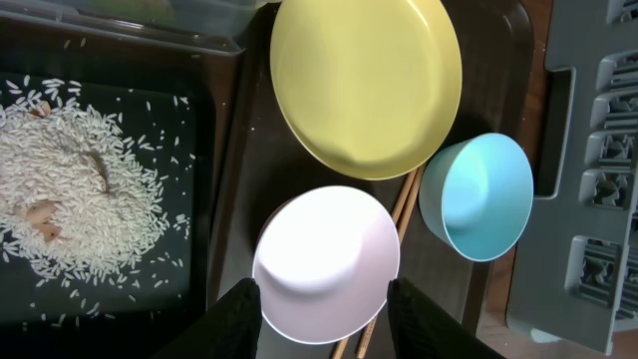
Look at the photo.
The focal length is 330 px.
Report fingertip-to-white bowl at pixel <324, 264> range.
a. 7.7 in b. 3.7 in
Answer: a
